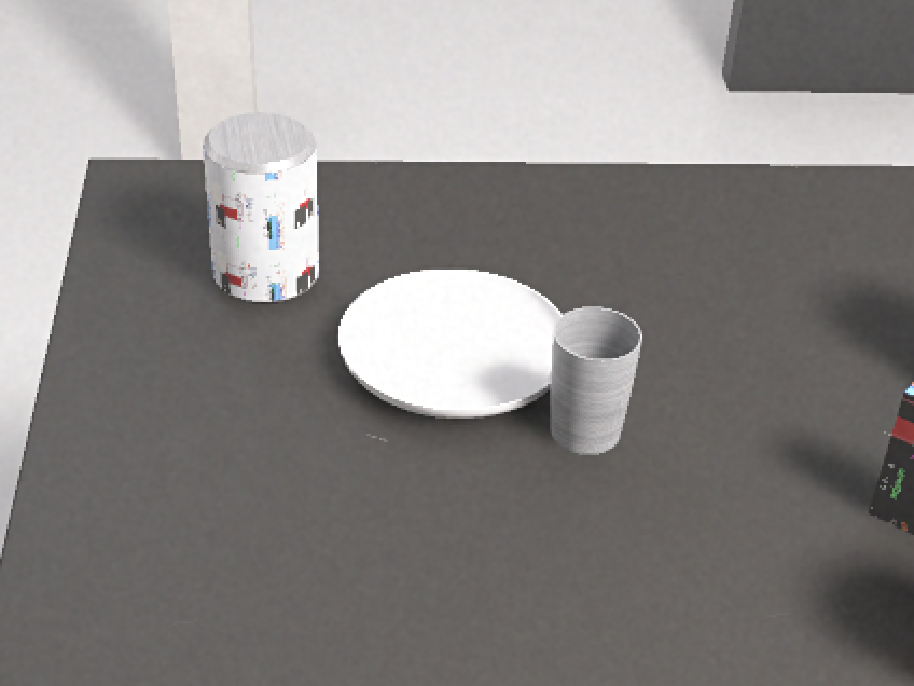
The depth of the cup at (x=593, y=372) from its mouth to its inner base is 2.7 inches.
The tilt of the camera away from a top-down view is 53 deg.
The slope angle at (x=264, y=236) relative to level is 90 deg.
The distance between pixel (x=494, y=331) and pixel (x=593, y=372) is 5.9 inches.
